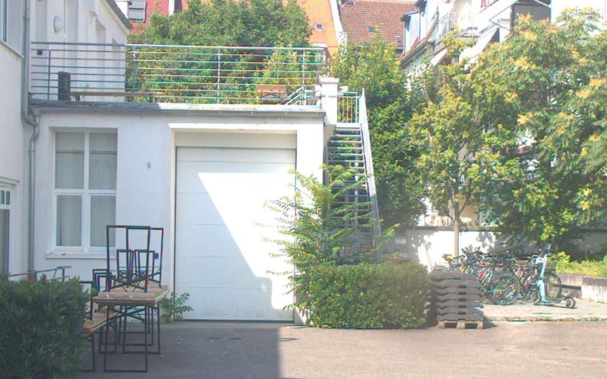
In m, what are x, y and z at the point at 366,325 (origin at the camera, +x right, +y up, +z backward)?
(1.10, -2.26, -15.64)

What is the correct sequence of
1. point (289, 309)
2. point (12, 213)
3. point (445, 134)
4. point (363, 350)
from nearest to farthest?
point (363, 350) < point (12, 213) < point (289, 309) < point (445, 134)

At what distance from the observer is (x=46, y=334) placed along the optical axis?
7.58 metres

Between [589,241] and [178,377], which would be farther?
[589,241]

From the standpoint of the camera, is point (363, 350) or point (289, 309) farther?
point (289, 309)

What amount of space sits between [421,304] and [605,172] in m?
12.9

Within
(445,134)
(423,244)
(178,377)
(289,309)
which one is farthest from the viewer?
(423,244)

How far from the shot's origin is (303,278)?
17.1 m

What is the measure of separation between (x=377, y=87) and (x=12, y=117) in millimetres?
14862

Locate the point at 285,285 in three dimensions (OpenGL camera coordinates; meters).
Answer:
(-0.37, -1.87, -18.31)

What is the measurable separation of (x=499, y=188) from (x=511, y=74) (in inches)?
145

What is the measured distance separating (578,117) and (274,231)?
10.0 meters

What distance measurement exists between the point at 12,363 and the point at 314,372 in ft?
12.5

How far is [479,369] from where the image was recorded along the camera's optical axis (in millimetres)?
10813

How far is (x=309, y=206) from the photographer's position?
58.0 feet

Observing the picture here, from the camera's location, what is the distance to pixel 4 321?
24.5 feet

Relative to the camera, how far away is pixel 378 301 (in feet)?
51.2

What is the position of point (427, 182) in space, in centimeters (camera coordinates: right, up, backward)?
(397, 20, -2888)

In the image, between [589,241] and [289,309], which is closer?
[289,309]

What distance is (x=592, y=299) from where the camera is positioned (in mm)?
21632

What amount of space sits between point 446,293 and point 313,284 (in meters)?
2.42

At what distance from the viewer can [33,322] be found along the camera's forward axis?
7559 millimetres

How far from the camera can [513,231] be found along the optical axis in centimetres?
2627
